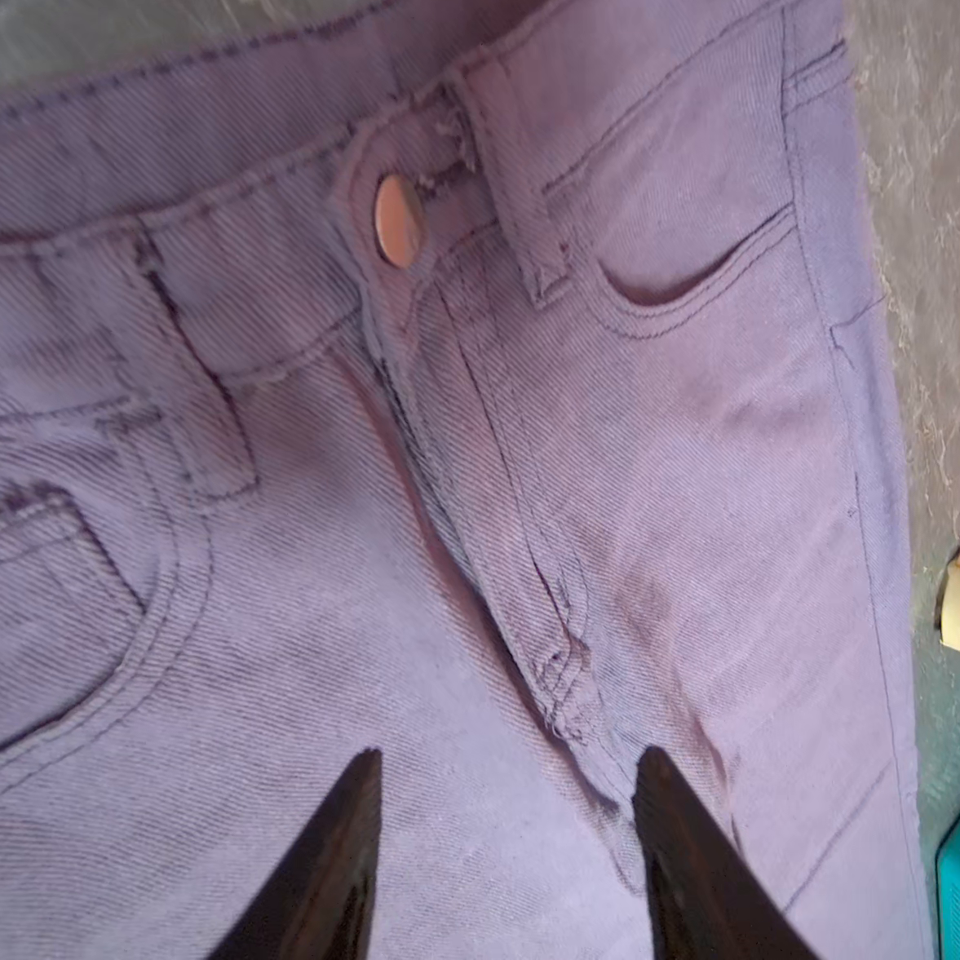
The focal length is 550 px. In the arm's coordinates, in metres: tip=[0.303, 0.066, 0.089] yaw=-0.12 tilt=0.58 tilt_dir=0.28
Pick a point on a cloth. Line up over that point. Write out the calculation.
Cloth: at (197, 502)
Where the gripper would land: (365, 596)
Gap right in the picture ≈ -0.039 m
Gap up in the picture ≈ 0.033 m
Picture right, in the arm's axes = (cos(yaw), sin(yaw)) = (cos(-0.12), sin(-0.12)) = (0.993, -0.120)
Picture up, in the arm's axes = (-sin(yaw), cos(yaw)) = (0.120, 0.993)
Move = gap right × picture right + gap up × picture up = -0.039 × (0.993, -0.120) + 0.033 × (0.120, 0.993) = (-0.035, 0.037) m
Goal = tip + move = (0.303, 0.066) + (-0.035, 0.037) = (0.268, 0.103) m
Length of the move = √((-0.035)² + 0.037²) = 0.051 m
Lined up to begin with (within 0.02 m)? 0.051 ≥ 0.02, so no
